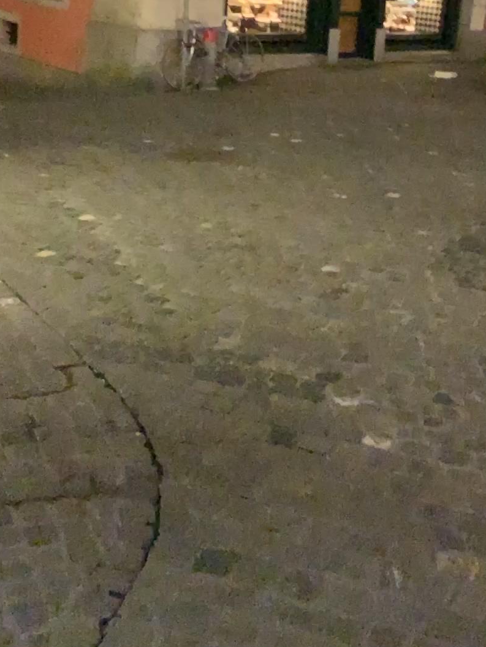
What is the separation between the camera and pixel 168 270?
14.9 ft

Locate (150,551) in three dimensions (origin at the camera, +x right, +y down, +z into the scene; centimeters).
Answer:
(-21, 52, 235)

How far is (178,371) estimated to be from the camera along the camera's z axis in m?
3.40

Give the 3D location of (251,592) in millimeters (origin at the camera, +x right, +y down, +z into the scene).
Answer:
(21, 585, 2214)

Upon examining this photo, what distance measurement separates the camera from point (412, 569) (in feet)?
7.61

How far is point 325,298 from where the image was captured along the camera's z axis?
424cm

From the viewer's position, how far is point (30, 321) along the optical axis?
3.79 m

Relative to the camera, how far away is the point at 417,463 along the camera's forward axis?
9.24 ft

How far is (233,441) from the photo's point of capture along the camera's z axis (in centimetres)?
291

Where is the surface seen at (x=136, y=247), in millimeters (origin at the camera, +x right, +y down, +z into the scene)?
(-527, -376, 4863)

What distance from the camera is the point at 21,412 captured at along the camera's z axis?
9.77 feet

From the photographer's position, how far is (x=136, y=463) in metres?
2.74
